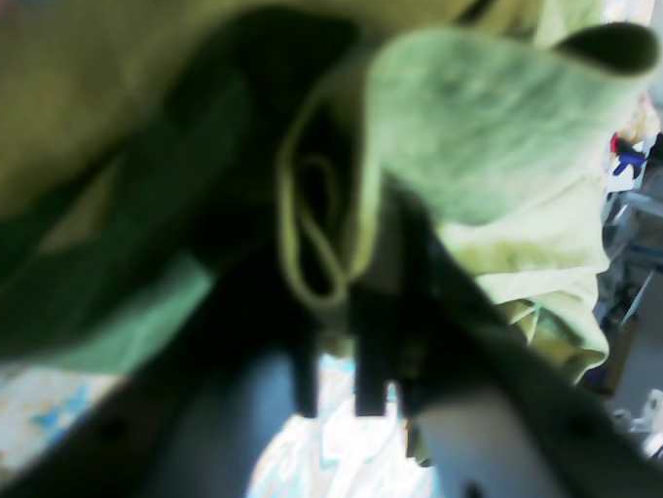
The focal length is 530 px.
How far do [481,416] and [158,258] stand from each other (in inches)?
2.48

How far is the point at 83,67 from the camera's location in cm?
8.5

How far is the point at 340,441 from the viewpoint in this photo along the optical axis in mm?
224

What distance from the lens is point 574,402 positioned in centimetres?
6.7

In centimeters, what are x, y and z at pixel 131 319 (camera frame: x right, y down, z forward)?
(-3.8, 1.4, 10.3)

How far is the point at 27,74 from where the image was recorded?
8.0 centimetres

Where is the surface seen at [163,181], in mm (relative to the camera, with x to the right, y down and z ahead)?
(-30, -12, 98)

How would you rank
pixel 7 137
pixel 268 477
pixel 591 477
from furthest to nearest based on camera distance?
1. pixel 268 477
2. pixel 7 137
3. pixel 591 477

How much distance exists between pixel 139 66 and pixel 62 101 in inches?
0.55

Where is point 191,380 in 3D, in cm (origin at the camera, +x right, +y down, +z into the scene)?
(-1.9, 1.8, 7.2)

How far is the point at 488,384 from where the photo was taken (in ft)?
0.24

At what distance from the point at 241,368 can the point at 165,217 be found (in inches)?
1.33

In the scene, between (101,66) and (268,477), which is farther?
(268,477)

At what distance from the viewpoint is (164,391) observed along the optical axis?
0.230 ft

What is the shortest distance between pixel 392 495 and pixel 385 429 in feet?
0.24

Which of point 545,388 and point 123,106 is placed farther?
point 123,106

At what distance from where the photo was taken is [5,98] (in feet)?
0.26

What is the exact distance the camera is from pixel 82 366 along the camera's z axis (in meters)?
0.10

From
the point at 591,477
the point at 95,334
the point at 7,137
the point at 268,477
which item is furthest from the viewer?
the point at 268,477

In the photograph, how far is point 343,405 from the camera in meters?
0.21

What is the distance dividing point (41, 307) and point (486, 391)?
2.91 inches

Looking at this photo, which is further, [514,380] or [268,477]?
[268,477]

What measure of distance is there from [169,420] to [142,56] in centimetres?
6.0
